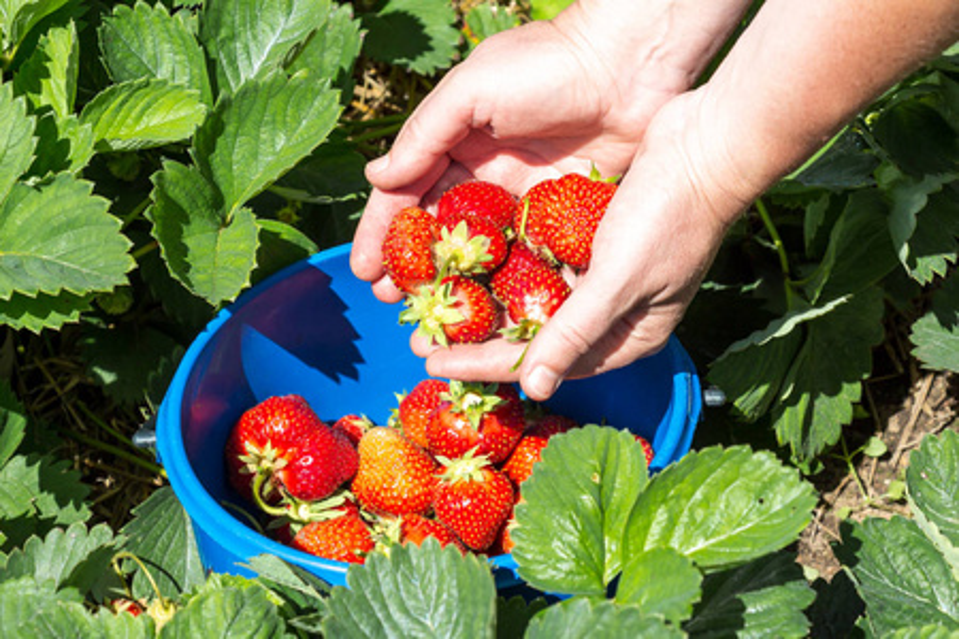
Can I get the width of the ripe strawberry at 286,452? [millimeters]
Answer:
51 millimeters
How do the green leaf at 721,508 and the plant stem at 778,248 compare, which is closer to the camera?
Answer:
the green leaf
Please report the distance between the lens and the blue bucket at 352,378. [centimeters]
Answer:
89.9 centimeters
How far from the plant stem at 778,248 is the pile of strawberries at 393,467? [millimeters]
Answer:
254 millimeters
